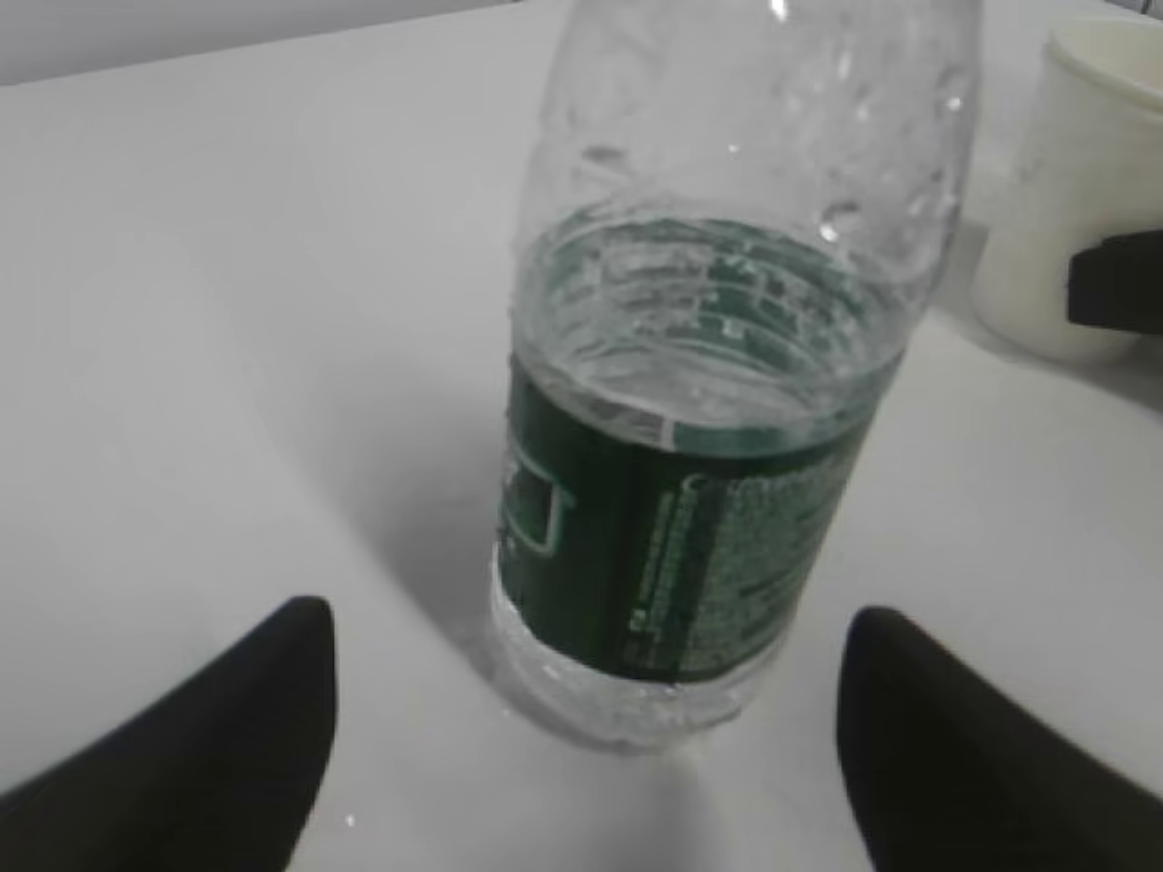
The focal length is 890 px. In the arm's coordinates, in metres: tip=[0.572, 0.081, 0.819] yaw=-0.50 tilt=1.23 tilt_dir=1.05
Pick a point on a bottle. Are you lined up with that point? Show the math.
Bottle: pixel (680, 364)
Going straight down, the gripper lands at: (573, 828)
Gap right in the image: about 0.009 m
Gap up in the image: about 0.024 m
Image right, in the arm's axes = (cos(yaw), sin(yaw)) = (cos(-0.50), sin(-0.50)) = (0.878, -0.479)
Image up, in the arm's axes = (-sin(yaw), cos(yaw)) = (0.479, 0.878)
Move = gap right * image right + gap up * image up = 0.009 * (0.878, -0.479) + 0.024 * (0.479, 0.878) = (0.019, 0.017) m
Goal = tip + move = (0.572, 0.081) + (0.019, 0.017) = (0.591, 0.098) m
Distance to move = sqrt(0.019^2 + 0.017^2) = 0.025 m
Lined up (within 0.02 m)? 0.025 >= 0.02, so no
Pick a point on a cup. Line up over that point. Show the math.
Cup: pixel (1087, 177)
Going straight down, the gripper lands at: (573, 828)
Gap right in the image: about 0.138 m
Gap up in the image: about 0.163 m
Image right, in the arm's axes = (cos(yaw), sin(yaw)) = (cos(-0.50), sin(-0.50)) = (0.878, -0.479)
Image up, in the arm's axes = (-sin(yaw), cos(yaw)) = (0.479, 0.878)
Move = gap right * image right + gap up * image up = 0.138 * (0.878, -0.479) + 0.163 * (0.479, 0.878) = (0.199, 0.077) m
Goal = tip + move = (0.572, 0.081) + (0.199, 0.077) = (0.771, 0.158) m
Distance to move = sqrt(0.199^2 + 0.077^2) = 0.213 m
Lined up before the move (within 0.02 m)? 0.213 >= 0.02, so no
